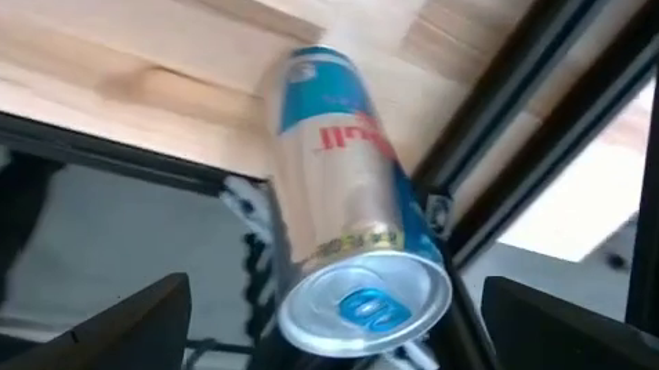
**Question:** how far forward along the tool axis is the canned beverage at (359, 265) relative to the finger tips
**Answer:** Roughly 22 mm.

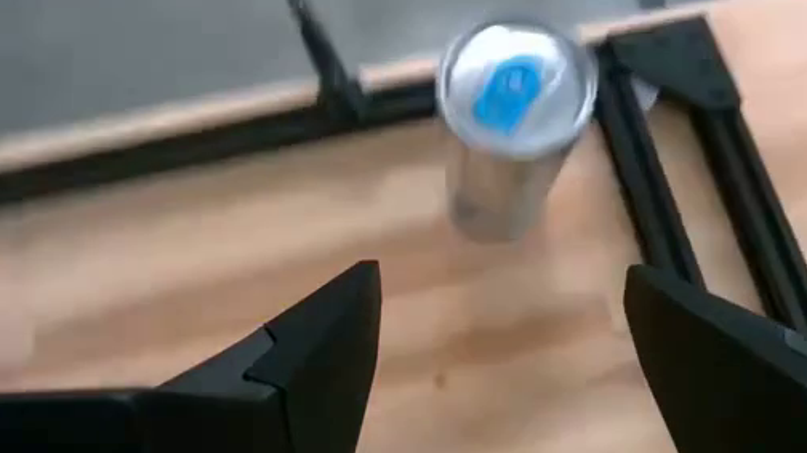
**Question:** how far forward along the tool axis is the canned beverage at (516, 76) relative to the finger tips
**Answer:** Roughly 78 mm.

